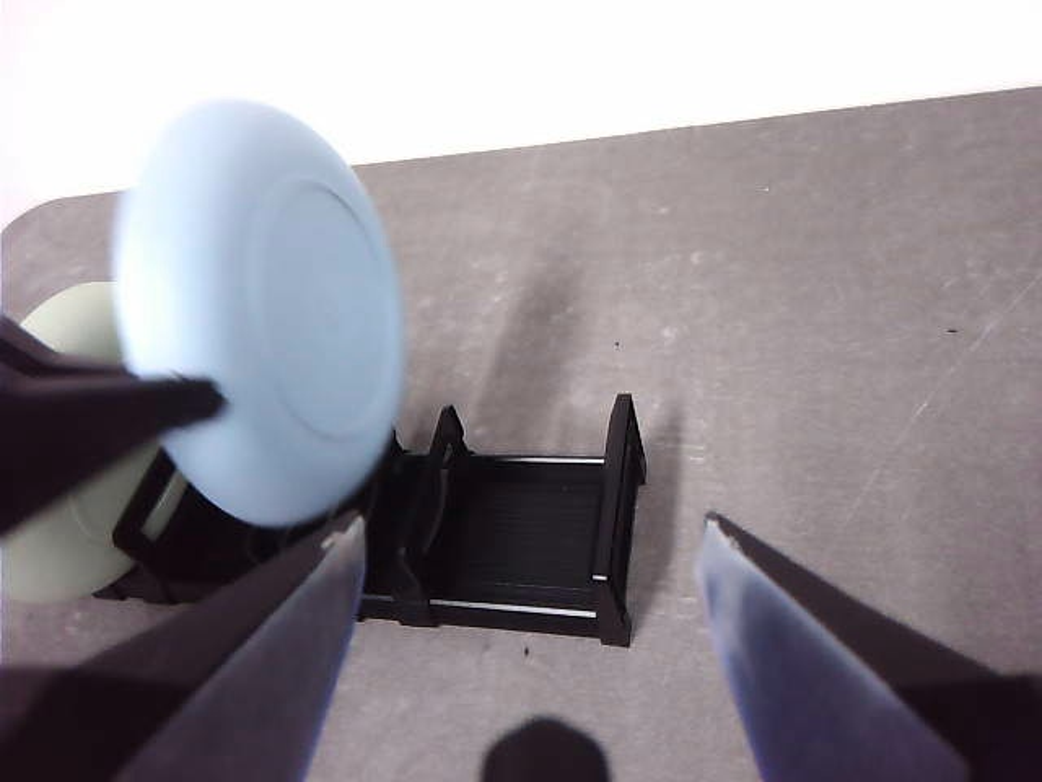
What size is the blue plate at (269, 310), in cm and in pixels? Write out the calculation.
Actual size ≈ 16.5 cm
Opposite edges: (206, 102), (310, 520)
Size in pixels = sqrt((310 - 206)^2 + (520 - 102)^2) = 431 px
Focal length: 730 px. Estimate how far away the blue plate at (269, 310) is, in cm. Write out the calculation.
Distance = focal length * actual size / size in pixels = 730 * 16.5 / 431 = 27.9 cm
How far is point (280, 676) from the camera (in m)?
0.10
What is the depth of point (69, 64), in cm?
78.8
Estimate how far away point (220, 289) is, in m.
0.26
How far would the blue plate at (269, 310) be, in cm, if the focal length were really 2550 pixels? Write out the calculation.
Distance = focal length * actual size / size in pixels = 2550 * 16.5 / 431 = 97.6 cm
